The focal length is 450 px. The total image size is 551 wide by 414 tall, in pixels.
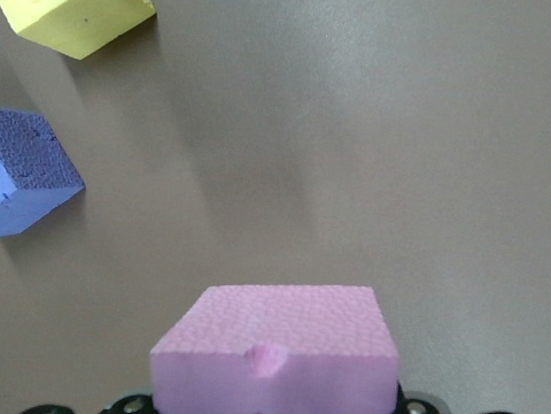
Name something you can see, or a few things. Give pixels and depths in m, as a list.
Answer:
- pink block (274, 363): 0.104 m

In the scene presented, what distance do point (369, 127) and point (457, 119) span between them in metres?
0.055

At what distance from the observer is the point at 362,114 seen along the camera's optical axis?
0.280 meters

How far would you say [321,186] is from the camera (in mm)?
289

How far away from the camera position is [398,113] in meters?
0.276

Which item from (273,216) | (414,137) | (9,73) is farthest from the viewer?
(9,73)

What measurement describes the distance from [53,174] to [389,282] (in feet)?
0.743

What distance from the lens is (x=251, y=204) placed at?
29.8 cm

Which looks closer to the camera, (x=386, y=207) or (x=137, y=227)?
(x=386, y=207)

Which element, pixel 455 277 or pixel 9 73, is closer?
pixel 455 277

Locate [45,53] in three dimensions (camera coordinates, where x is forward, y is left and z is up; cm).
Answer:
(31.3, 15.4, 10.3)

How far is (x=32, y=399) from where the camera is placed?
0.341 m

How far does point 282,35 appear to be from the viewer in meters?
0.284

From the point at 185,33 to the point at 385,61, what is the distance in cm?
13.0

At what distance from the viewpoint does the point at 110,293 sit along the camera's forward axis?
322mm

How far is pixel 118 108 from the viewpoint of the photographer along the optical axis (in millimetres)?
308

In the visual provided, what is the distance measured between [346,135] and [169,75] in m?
0.123

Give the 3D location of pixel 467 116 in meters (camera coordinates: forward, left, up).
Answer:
(0.269, -0.120, 0.056)
